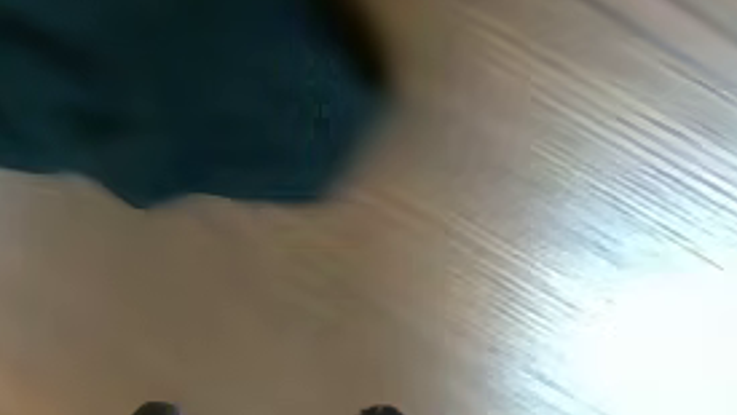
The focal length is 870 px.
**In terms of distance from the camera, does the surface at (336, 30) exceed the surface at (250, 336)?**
No

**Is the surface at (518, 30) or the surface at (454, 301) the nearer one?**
Going with the surface at (518, 30).

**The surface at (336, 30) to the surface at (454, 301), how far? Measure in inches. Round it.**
Somewhere around 3 in.

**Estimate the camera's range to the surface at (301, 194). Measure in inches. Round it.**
Its depth is about 9 in.

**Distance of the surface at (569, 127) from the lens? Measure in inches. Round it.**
It's 8 in away.

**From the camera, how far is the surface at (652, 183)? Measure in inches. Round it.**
Around 8 in.

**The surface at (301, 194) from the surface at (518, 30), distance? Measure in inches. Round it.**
Around 3 in, point to point.

